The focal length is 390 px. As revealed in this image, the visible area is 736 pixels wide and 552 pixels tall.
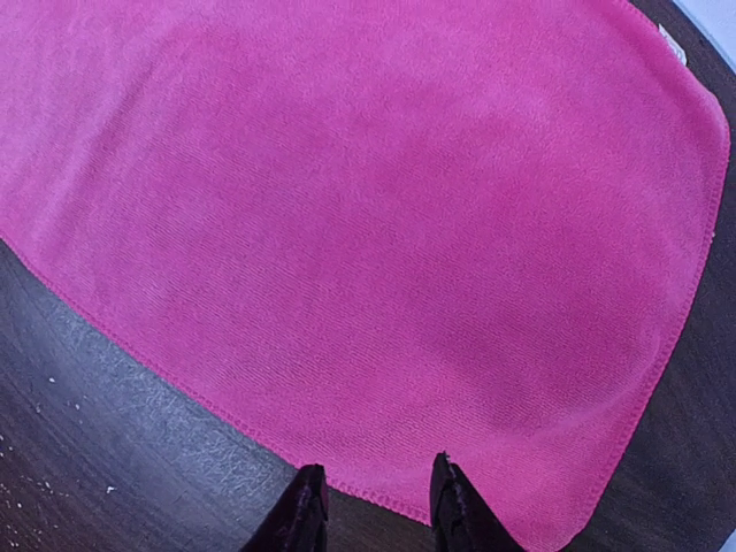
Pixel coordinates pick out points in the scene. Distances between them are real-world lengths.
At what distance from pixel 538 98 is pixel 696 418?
20.4 cm

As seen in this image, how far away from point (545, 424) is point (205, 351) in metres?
0.159

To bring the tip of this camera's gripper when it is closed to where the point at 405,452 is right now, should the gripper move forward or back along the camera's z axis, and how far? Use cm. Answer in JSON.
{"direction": "forward", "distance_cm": 6.8}

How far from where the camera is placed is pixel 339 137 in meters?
0.159

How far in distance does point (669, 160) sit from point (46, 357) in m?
0.354

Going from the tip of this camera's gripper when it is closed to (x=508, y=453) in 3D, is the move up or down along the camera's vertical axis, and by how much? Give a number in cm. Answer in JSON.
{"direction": "down", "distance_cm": 3.0}

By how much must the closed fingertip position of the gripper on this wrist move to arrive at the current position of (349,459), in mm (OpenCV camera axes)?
(-13, 28, 67)

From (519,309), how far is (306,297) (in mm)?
91

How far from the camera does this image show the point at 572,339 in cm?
16.2

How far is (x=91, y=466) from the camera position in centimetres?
15.6

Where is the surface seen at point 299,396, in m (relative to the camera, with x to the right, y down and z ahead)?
(-0.032, 0.052, 0.159)

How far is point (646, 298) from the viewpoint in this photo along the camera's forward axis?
16.3 cm

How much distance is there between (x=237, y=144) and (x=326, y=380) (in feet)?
0.356

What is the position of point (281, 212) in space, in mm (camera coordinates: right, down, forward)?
(-38, -26, 158)

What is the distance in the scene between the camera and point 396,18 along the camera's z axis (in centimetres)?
15.9

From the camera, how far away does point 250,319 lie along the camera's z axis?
0.158 m

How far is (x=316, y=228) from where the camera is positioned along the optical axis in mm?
159

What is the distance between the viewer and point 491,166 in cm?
16.1

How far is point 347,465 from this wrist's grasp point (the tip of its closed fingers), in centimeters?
7.5

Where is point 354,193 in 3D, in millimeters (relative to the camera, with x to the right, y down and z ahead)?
(-8, -33, 159)

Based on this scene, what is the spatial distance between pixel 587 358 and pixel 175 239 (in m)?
0.196

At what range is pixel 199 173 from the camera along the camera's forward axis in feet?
0.514
